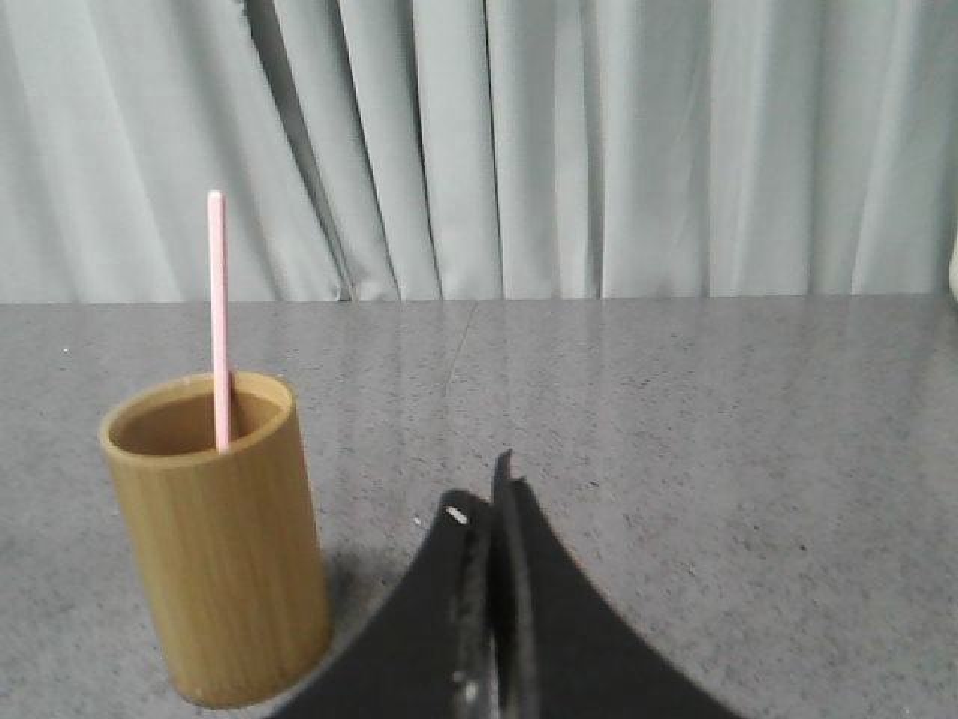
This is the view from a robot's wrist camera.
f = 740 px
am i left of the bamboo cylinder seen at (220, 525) No
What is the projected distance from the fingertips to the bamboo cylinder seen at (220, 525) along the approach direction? About 6.3 inches
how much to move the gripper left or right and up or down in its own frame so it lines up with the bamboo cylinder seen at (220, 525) 4.3 inches left and 4.2 inches down
